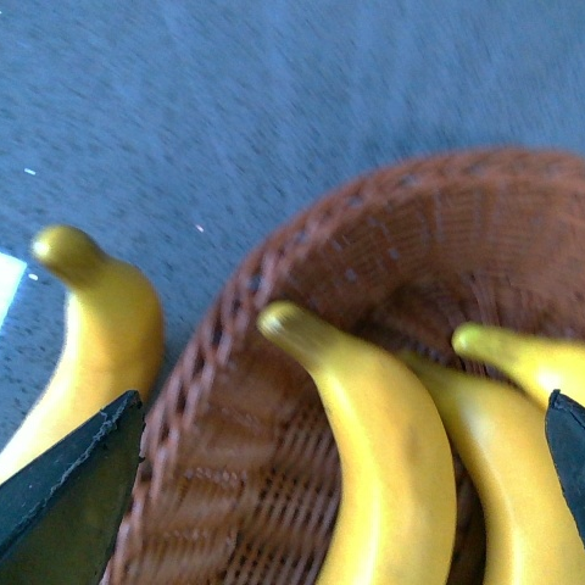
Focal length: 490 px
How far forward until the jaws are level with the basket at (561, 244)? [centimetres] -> 11.0 cm.
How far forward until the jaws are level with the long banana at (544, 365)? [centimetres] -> 8.8 cm.
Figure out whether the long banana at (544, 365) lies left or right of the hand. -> Right.
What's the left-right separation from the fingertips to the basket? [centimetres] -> Right by 9.8 cm.
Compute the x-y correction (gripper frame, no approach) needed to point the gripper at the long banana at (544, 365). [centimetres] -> Right by 9.4 cm, then down by 5.8 cm.
